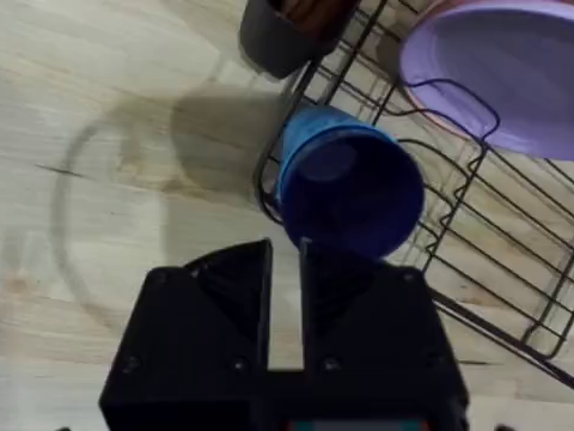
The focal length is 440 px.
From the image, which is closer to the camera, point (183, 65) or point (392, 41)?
point (183, 65)

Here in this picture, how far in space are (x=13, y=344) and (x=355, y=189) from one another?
0.27m

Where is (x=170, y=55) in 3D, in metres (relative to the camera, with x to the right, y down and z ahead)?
(-0.086, -0.118, 0.319)

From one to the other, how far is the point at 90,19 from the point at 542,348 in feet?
1.71

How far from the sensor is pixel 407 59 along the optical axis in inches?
13.05

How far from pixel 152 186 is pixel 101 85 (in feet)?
0.26

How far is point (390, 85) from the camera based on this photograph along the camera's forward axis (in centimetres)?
37.5

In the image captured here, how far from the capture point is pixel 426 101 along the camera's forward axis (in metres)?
0.37

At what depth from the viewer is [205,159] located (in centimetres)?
33.5

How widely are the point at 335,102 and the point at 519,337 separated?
1.023 feet

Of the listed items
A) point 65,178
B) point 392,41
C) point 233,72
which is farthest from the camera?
point 392,41

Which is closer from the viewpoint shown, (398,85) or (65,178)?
(65,178)

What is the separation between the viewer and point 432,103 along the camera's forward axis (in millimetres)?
372

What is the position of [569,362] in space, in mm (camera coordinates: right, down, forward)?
(309, 160, 486)

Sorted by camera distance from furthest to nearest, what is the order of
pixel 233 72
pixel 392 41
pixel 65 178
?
pixel 392 41 > pixel 233 72 > pixel 65 178

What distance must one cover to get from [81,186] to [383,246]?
0.21 metres

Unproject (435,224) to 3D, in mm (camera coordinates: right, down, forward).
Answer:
(137, 8, 407)

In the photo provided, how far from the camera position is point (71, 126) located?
303 millimetres

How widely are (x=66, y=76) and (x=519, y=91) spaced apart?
1.077 feet

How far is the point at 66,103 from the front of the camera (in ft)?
0.99

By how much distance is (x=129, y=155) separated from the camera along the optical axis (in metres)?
0.32

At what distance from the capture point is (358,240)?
264mm

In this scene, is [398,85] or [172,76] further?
[398,85]
